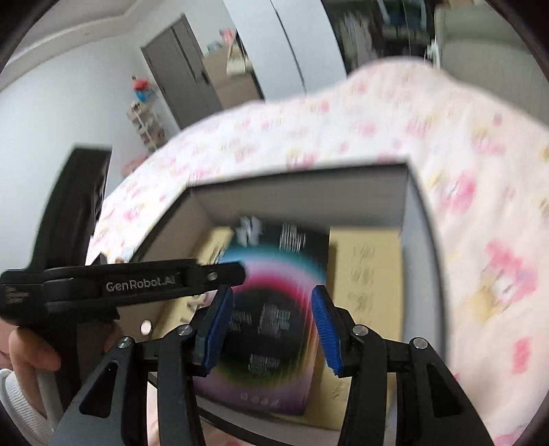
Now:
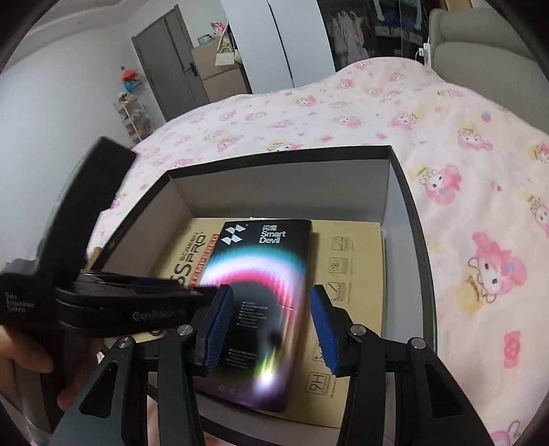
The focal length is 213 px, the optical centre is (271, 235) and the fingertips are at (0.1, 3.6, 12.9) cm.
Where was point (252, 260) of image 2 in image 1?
[271, 268]
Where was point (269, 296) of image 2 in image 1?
[288, 303]
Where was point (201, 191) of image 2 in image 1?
[222, 202]
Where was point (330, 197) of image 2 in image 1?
[348, 207]
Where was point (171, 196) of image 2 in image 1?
[192, 207]
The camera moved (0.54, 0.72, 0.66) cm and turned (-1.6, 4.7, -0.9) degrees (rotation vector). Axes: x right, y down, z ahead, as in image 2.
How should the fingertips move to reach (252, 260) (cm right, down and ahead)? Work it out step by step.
Match in image 1: (271, 268)
Lens distortion: small
Corrected for the turn = (271, 268) rotated by (1.6, -4.7, 0.9) degrees = (253, 262)
Shift in y = 262 - 260 = 2 px, too small to triangulate
Depth ≈ 19.4 cm
Right of the camera = (x - centre x) * depth / focal length = (252 - 271) * 19.4 / 213 = -1.7 cm
Down from the camera = (y - centre y) * depth / focal length = (260 - 235) * 19.4 / 213 = 2.3 cm
Offset = (right, down, depth) - fingertips = (-1.7, 2.3, 19.4) - (0.1, 3.6, 12.9) = (-1.8, -1.3, 6.5) cm
Would the fingertips close on that exact spot? no
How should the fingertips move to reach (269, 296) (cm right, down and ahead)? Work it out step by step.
Match in image 1: (288, 303)
Lens distortion: small
Corrected for the turn = (288, 303) rotated by (1.6, -4.7, 0.9) degrees = (269, 296)
Shift in x = 269 - 269 = 0 px, too small to triangulate
Depth ≈ 16.7 cm
Right of the camera ≈ -0.2 cm
Down from the camera ≈ 5.0 cm
Offset = (right, down, depth) - fingertips = (-0.2, 5.0, 16.7) - (0.1, 3.6, 12.9) = (-0.3, 1.4, 3.8) cm
Would the fingertips close on that exact spot? no
